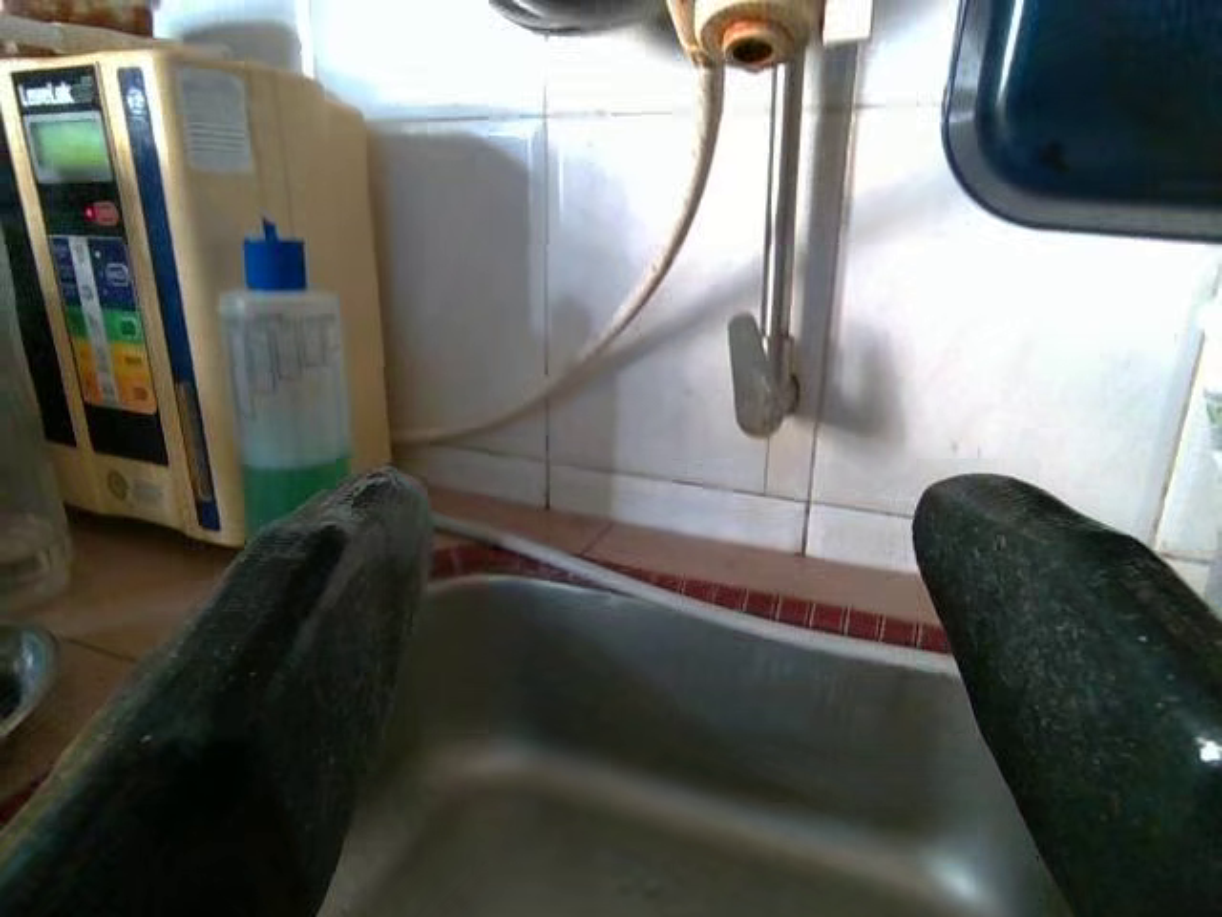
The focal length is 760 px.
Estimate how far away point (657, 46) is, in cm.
46.1
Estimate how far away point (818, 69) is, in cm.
42.8
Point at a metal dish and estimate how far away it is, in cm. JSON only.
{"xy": [27, 648], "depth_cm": 33.8}
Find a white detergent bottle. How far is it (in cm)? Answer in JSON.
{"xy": [281, 325], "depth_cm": 38.4}
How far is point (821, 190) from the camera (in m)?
0.444
